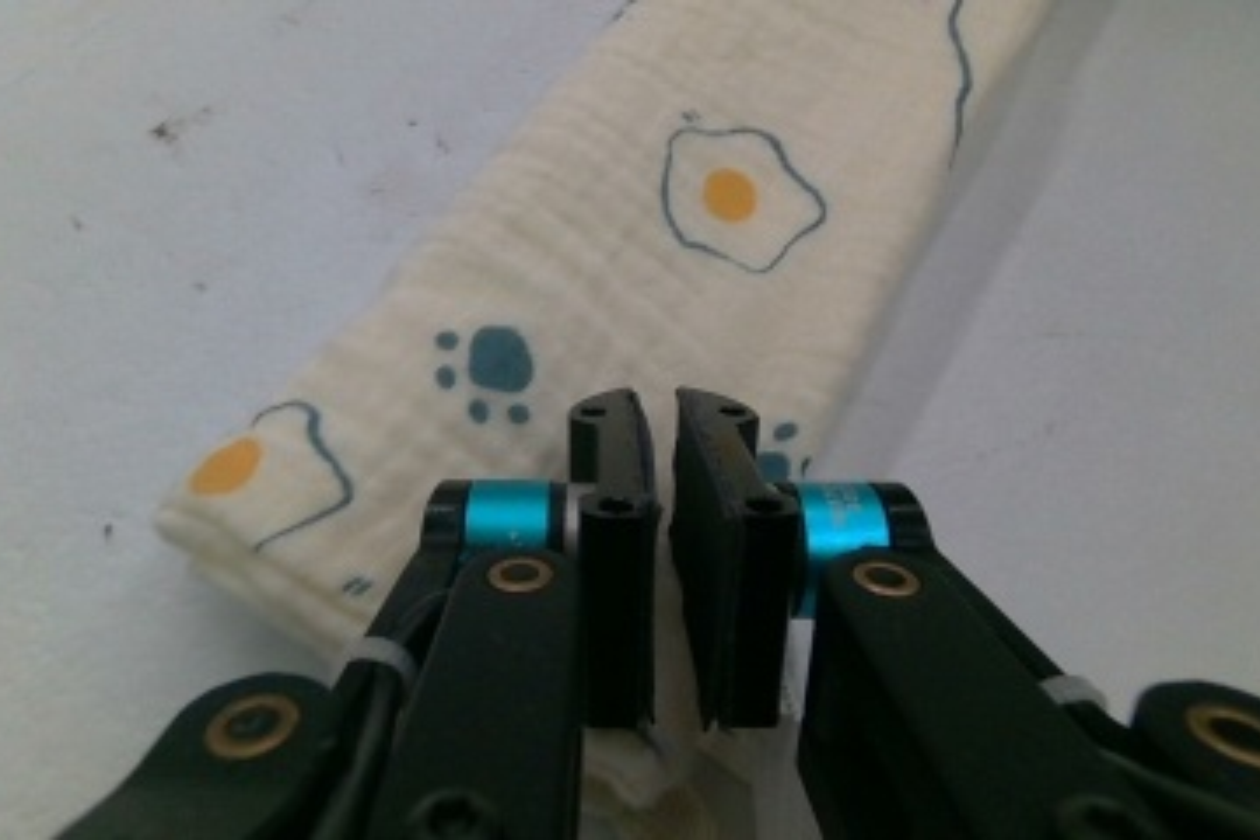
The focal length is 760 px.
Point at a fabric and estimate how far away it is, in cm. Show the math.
Position in the image: (670, 250)
Endpoints: (491, 163), (807, 461)
Apparent size = √((807 - 491)² + (461 - 163)²) = 434 px
True size ≈ 6.7 cm
Distance = focal length × true size / apparent size = 760 × 6.7 / 434 = 11.7 cm
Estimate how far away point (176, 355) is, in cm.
13.4
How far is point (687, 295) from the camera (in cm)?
11.9
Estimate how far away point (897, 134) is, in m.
0.144
